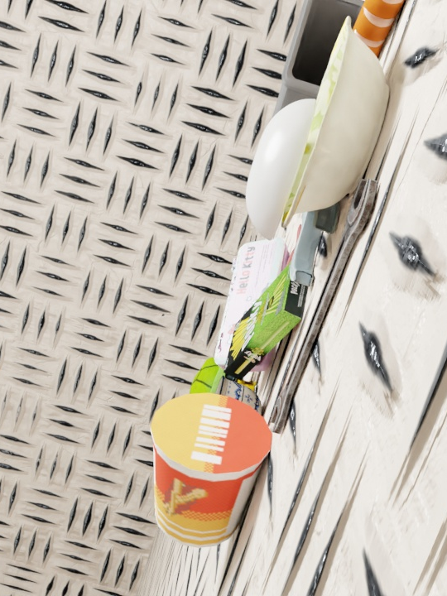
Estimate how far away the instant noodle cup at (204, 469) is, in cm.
81.0
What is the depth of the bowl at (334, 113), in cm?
74.9
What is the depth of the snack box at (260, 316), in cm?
91.0
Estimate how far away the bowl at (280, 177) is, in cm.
77.8
